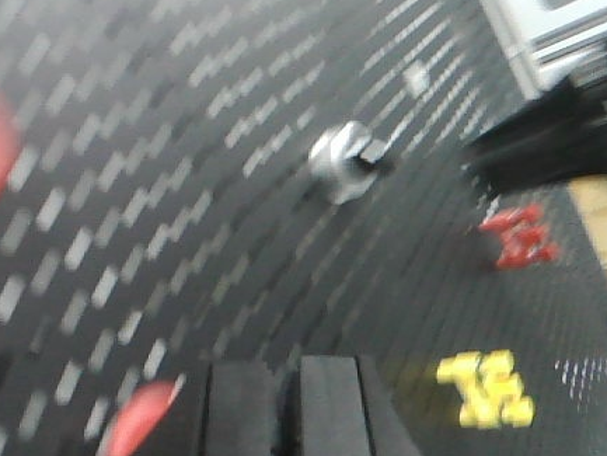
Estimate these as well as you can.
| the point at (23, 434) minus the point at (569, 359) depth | -446 mm |
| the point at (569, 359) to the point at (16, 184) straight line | 561 mm |
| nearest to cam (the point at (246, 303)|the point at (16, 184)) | the point at (16, 184) |
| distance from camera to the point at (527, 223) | 539 mm |
